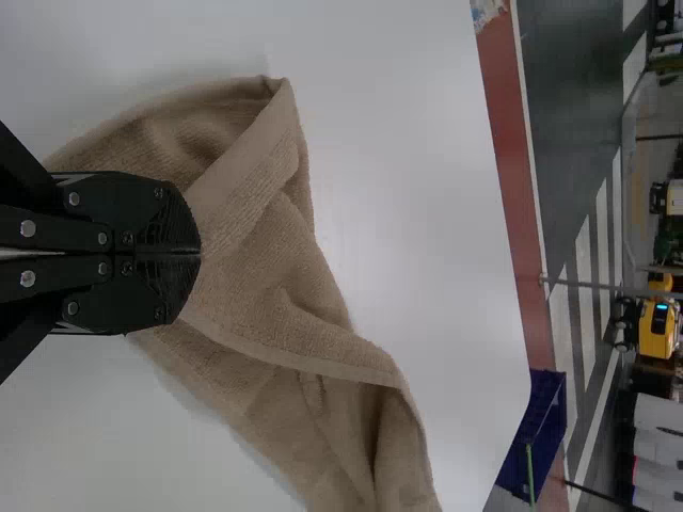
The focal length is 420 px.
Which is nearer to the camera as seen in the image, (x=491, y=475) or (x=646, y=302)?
(x=491, y=475)

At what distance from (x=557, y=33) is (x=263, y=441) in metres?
3.93

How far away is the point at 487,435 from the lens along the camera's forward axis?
62.3 cm

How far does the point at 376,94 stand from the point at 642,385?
9.98m

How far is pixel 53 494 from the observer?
20.8 centimetres

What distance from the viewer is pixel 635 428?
7.05 m

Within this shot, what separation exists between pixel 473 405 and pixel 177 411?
1.458 ft

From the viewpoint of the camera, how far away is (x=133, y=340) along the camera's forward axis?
0.23m

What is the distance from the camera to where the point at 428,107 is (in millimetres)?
427

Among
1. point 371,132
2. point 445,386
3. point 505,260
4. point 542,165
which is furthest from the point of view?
point 542,165

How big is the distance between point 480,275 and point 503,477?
179.2 centimetres

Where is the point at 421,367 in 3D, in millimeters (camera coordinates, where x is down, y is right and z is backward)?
(129, 89, -466)

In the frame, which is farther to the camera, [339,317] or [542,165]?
[542,165]

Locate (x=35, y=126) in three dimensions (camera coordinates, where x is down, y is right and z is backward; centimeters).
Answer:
(-5.8, -14.0, -19.1)

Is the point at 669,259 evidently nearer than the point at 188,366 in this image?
No

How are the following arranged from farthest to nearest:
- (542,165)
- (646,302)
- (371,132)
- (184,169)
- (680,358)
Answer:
(680,358), (646,302), (542,165), (371,132), (184,169)

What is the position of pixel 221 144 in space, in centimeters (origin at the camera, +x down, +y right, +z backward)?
(-6.1, -6.7, -23.7)

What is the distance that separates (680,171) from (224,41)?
13146 millimetres

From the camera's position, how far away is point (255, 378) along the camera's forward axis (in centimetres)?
28.2

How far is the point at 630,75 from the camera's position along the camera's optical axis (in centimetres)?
575.0

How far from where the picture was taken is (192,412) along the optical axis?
25.9 cm

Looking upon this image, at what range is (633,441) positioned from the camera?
7171 millimetres

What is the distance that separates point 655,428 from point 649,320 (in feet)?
6.91
